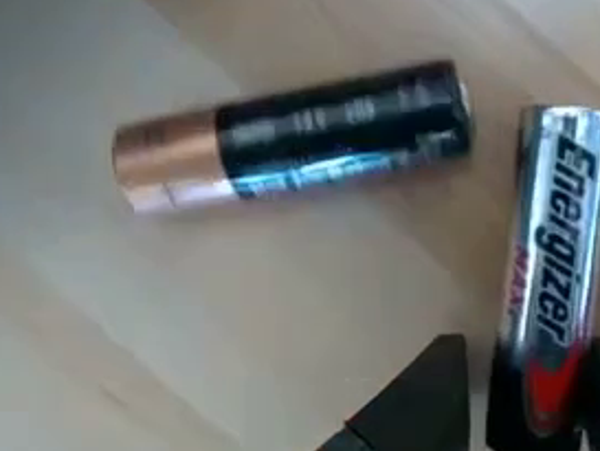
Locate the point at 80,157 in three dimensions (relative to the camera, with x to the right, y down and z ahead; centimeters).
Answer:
(-3.1, -1.0, 11.6)

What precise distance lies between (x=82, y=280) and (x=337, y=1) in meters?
0.057

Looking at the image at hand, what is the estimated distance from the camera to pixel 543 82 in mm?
99

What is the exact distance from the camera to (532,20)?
99 millimetres

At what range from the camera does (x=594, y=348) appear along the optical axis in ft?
0.308

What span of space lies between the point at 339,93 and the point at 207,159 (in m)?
0.021

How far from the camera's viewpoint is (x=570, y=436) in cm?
9.1

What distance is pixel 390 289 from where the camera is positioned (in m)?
0.106

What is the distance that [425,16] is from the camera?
0.336 feet

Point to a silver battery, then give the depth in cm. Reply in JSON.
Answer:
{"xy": [550, 267], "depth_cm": 8.8}

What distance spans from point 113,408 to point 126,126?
0.043 metres

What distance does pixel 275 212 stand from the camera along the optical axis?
0.359 ft

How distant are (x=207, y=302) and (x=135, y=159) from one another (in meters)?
0.023

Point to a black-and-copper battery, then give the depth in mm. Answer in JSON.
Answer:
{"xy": [297, 135], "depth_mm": 102}

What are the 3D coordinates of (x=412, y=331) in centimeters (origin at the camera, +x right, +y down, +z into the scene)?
(1.7, 1.6, 10.6)

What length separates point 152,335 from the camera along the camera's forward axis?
115 millimetres
